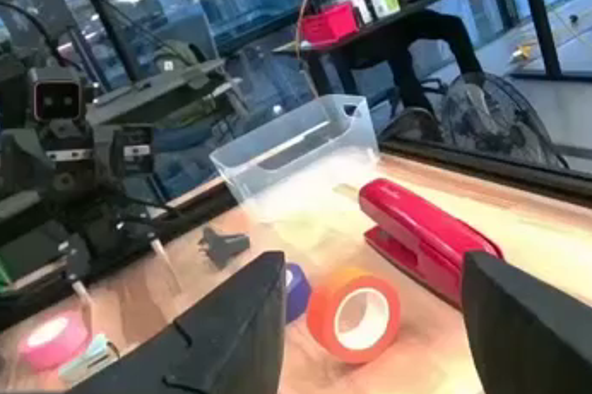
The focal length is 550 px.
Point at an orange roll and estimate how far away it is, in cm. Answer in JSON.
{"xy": [355, 288], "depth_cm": 36.3}
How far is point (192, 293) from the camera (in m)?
0.58
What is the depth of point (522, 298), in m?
0.08
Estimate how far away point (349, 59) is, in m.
2.88
